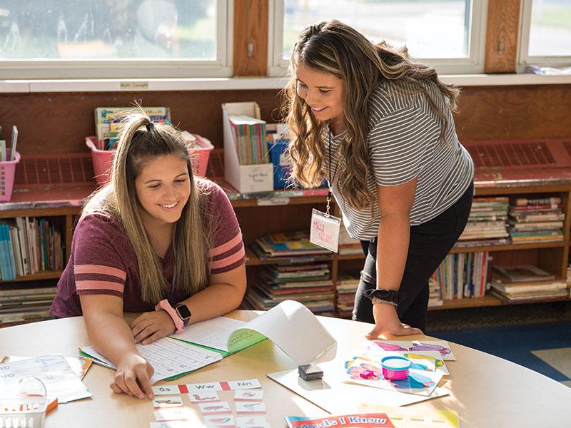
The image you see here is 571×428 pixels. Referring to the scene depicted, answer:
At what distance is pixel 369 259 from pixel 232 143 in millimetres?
1320

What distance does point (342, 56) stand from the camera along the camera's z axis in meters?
2.07

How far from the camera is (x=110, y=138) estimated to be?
10.7 feet

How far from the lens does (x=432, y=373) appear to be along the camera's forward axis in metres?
1.82

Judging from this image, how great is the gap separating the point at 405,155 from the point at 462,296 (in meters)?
2.07

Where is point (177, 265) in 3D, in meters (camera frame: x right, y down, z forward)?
(-0.28, 0.13, 2.17)

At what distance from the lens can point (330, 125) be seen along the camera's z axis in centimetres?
228

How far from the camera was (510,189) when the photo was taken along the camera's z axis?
3870mm

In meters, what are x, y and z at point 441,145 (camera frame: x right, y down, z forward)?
(0.43, -0.19, 2.28)

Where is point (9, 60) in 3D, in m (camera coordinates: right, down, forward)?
(-1.18, -0.66, 3.55)

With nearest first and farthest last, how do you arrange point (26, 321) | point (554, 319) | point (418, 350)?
point (418, 350), point (26, 321), point (554, 319)

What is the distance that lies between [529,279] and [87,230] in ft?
8.52

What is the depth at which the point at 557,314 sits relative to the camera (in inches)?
167

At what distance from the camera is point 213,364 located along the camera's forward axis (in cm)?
186

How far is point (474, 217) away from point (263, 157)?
42.6 inches

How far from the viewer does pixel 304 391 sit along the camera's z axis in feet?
5.69

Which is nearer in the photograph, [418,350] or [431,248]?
[418,350]

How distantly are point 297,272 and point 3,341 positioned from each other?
1905mm

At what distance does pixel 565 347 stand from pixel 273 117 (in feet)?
5.65

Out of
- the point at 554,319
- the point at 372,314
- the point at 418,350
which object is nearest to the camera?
the point at 418,350

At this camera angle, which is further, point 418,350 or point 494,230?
point 494,230

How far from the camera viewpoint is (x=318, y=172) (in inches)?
92.1

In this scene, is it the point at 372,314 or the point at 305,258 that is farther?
the point at 305,258
